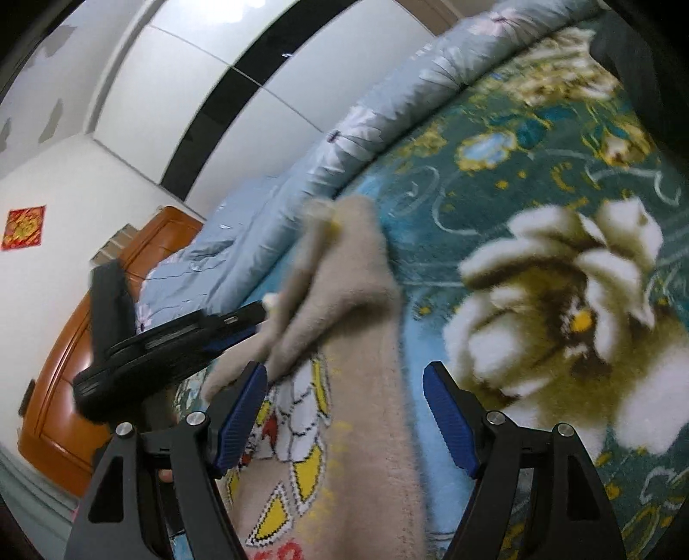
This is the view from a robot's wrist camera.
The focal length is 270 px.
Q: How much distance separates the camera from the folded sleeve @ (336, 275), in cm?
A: ~19.0 cm.
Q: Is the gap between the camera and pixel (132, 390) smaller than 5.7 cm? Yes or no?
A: No.
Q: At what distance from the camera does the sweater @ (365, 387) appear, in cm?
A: ~15.3 cm.
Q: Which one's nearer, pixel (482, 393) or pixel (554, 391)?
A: Pixel (554, 391).
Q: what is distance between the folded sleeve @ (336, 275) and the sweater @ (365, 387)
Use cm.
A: ~8.2 cm.
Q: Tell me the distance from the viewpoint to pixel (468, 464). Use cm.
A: ~6.1 cm.
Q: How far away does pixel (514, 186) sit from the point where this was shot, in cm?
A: ~14.9 cm.
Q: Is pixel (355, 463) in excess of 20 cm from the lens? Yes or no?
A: No.
